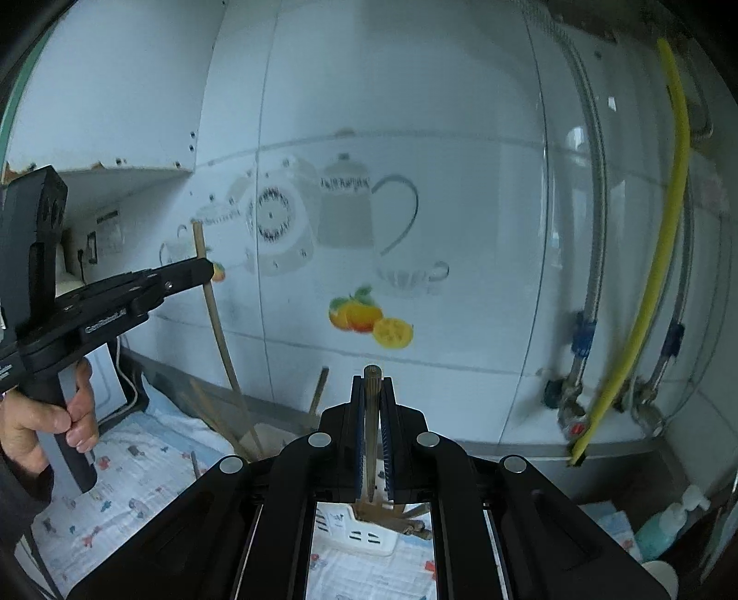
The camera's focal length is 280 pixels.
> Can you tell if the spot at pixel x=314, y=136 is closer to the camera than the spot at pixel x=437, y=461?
no
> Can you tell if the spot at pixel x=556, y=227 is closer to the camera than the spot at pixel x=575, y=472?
yes
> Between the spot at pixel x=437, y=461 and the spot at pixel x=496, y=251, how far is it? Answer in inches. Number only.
9.5
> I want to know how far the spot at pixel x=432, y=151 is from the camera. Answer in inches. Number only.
9.7
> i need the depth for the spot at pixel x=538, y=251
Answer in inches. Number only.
9.7
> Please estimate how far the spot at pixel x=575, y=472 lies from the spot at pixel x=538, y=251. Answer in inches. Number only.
12.3
